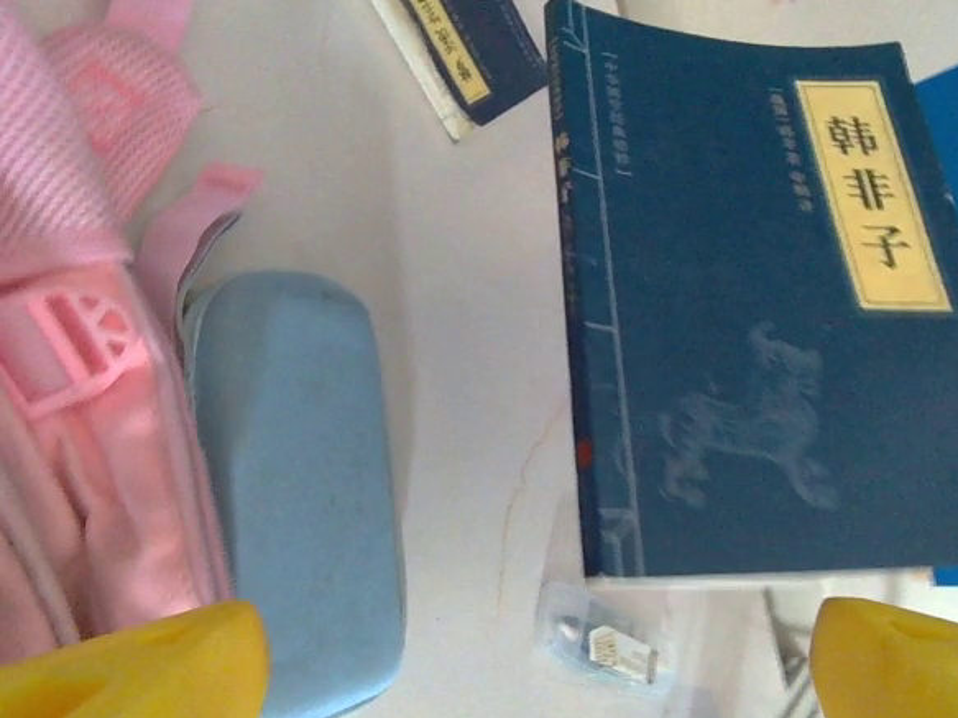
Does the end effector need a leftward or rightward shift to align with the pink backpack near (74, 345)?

Left.

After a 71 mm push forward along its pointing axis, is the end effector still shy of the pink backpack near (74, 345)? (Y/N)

Y.

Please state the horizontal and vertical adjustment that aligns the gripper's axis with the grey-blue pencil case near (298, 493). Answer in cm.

Left: 8.8 cm and down: 6.8 cm.

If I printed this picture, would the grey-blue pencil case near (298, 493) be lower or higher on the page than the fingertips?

Higher.

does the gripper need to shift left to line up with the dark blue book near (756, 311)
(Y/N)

N.

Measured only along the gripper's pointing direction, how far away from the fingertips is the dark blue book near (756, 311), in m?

0.105 m.

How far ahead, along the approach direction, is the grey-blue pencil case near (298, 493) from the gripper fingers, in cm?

12.7 cm.

